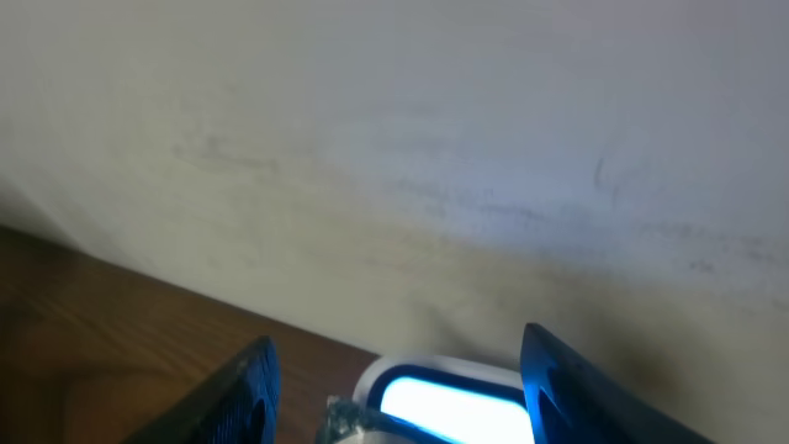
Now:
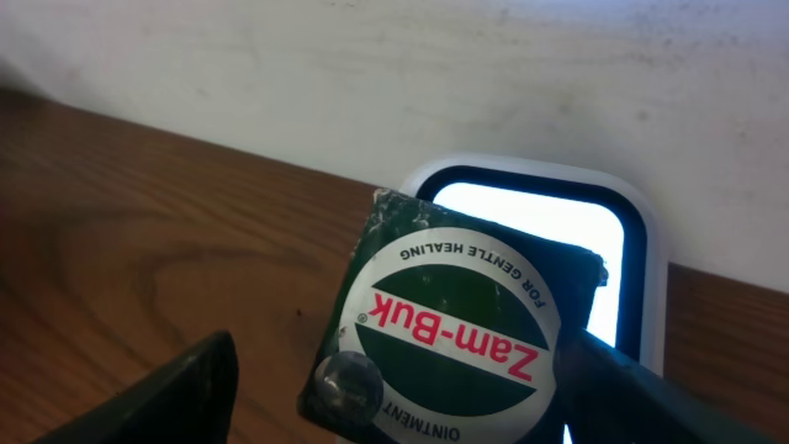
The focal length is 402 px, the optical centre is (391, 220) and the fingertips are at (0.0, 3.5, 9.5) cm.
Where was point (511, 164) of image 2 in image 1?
[447, 364]
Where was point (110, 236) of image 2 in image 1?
[113, 394]
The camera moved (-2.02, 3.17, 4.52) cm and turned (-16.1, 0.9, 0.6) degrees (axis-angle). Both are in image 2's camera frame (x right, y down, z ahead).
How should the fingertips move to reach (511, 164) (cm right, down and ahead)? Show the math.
Match in image 1: (447, 364)
Lens distortion: small
Corrected for the turn = (447, 364) rotated by (16.1, -0.9, -0.6) degrees = (438, 245)
Shift in y = 245 - 164 = 81 px
Pixels from centre = 245 - 220 = 25 px
Depth = (focal length × move down - pixels from centre × move ahead) / shift = (402 × 3.17 - 25 × 4.52) / 81 = (1274.34 - 113) / 81 = 1161.34 / 81 = 14.3 cm
Right of the camera = (x - centre x) × depth / focal length = (511 - 391) × 14.3 / 402 = 4.3 cm
Down from the camera = (y - centre y) × depth / focal length = (164 - 220) × 14.3 / 402 = -2.0 cm
Offset = (right, down, depth) - fingertips = (4.3, -2.0, 14.3) - (0.0, 3.5, 9.5) = (4.3, -5.5, 4.8) cm
Between the fingers? no
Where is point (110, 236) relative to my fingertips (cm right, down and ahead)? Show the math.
Match in image 1: (113, 394)
Lens distortion: small
Corrected for the turn = (113, 394) rotated by (16.1, -0.9, -0.6) degrees = (126, 275)
Shift in y = 275 - 236 = 39 px
Pixels from centre = 275 - 220 = 55 px
Depth = (focal length × move down - pixels from centre × move ahead) / shift = (402 × 3.17 - 55 × 4.52) / 39 = (1274.34 - 248.6) / 39 = 1025.74 / 39 = 26.3 cm
Right of the camera ≈ -18.6 cm
Down from the camera ≈ 1.1 cm
Offset = (right, down, depth) - fingertips = (-18.6, 1.1, 26.3) - (0.0, 3.5, 9.5) = (-18.6, -2.4, 16.8) cm
Between the fingers? no
